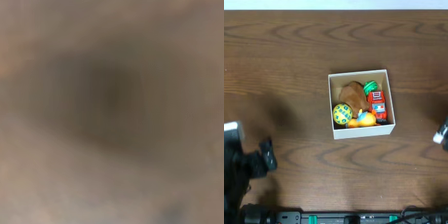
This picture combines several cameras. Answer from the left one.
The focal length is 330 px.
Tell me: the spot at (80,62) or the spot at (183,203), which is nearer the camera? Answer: the spot at (183,203)
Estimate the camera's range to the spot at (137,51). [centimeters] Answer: 35.2 centimeters
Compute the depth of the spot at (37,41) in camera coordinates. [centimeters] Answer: 35.8 centimeters
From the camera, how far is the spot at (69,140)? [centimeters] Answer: 32.1 centimeters
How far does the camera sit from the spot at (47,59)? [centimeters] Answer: 35.0 centimeters
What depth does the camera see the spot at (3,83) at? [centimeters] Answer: 34.2 centimeters
